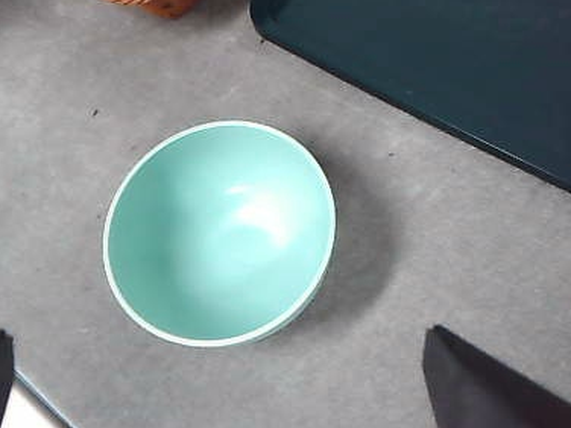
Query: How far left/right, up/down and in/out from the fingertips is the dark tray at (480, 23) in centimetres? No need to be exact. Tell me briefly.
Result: Estimate: 15cm to the right, 2cm up and 30cm forward.
